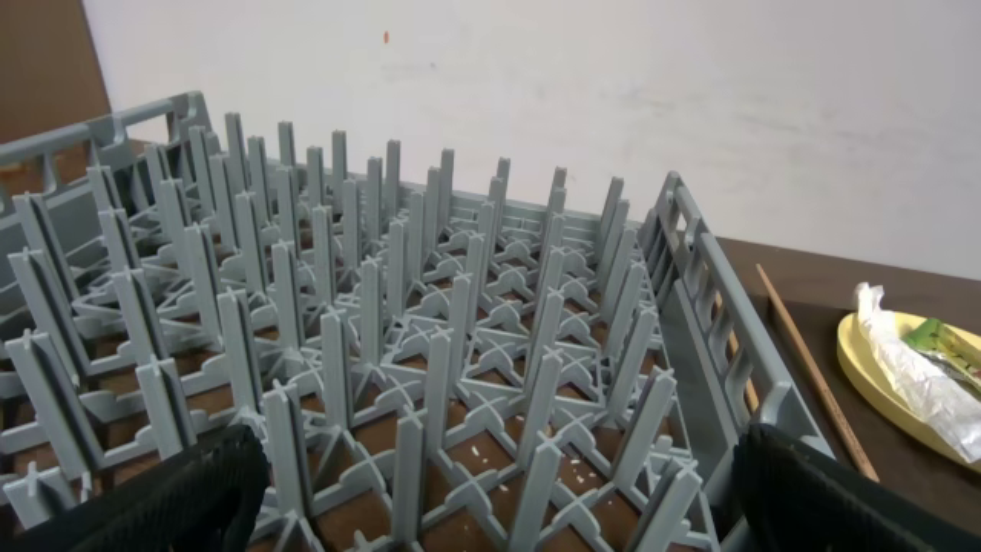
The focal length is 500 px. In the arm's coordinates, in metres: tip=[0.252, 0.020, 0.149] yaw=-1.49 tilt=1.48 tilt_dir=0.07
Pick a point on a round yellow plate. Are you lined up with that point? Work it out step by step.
Round yellow plate: pixel (860, 367)
Going straight down, the gripper lands: below the image
Error right in the image ≈ 0.299 m
Error up in the image ≈ 0.221 m
Image right, in the arm's axes = (cos(yaw), sin(yaw)) = (cos(-1.49), sin(-1.49)) = (0.081, -0.997)
Image up, in the arm's axes = (-sin(yaw), cos(yaw)) = (0.997, 0.081)
Move = error right · image right + error up · image up = 0.299 · (0.081, -0.997) + 0.221 · (0.997, 0.081) = (0.245, -0.280) m
New position = tip + move = (0.252, 0.020) + (0.245, -0.280) = (0.497, -0.260) m
Length of the move = √(0.245² + (-0.280)²) = 0.372 m
Lined up (within 0.02 m)? 0.372 ≥ 0.02, so no
